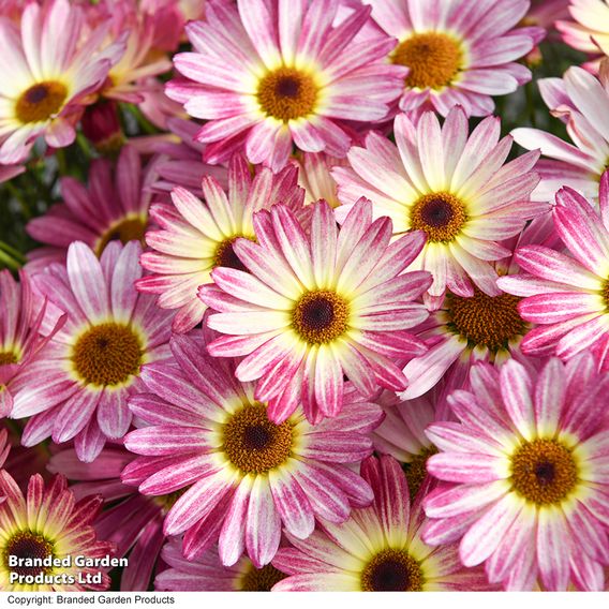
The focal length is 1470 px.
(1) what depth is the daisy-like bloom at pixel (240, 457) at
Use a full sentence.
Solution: From the lens, the daisy-like bloom at pixel (240, 457) is about 12.4in away.
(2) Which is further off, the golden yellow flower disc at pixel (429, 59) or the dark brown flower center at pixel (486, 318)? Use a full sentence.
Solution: Between the golden yellow flower disc at pixel (429, 59) and the dark brown flower center at pixel (486, 318), the more distant from the lens is the golden yellow flower disc.
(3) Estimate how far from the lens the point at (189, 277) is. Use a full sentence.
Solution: The range from the camera to the point at (189, 277) is 13.2in.
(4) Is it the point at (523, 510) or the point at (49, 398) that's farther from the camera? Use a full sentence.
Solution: Of the two, the point at (523, 510) and the point at (49, 398), the farther is the point at (49, 398).
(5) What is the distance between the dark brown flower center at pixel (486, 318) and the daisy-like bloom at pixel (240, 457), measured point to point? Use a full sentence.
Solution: The Euclidean distance from the dark brown flower center at pixel (486, 318) to the daisy-like bloom at pixel (240, 457) measures 2.4in.
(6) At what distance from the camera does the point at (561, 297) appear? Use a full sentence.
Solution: By my estimate, the point at (561, 297) is 11.9in from the camera.
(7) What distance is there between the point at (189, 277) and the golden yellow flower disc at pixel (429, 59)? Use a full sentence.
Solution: The Euclidean distance from the point at (189, 277) to the golden yellow flower disc at pixel (429, 59) measures 3.3in.
